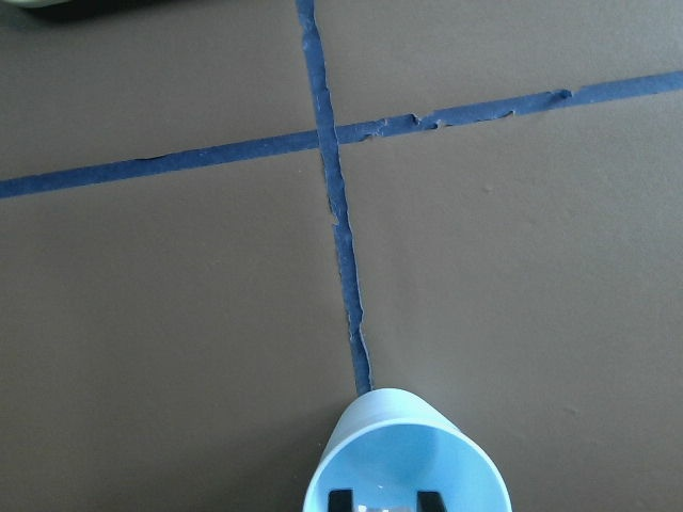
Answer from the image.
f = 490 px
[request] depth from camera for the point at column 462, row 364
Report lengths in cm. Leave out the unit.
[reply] 26.2
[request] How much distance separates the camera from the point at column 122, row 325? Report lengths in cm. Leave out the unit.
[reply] 26.7
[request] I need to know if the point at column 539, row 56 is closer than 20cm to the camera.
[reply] Nope
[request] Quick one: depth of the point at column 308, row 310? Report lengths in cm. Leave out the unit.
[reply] 26.4
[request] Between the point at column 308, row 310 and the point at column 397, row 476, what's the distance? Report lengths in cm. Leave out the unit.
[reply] 9.6
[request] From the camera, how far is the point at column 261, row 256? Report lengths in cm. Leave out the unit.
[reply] 26.5
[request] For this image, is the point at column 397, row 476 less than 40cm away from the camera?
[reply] Yep
